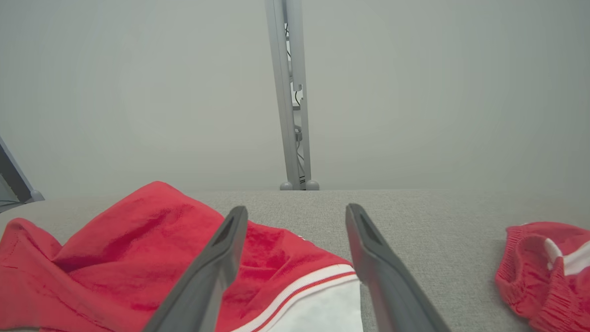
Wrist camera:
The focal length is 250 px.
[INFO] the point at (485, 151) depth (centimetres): 58.3
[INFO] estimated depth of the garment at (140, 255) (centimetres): 21.2
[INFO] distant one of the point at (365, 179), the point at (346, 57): point at (365, 179)
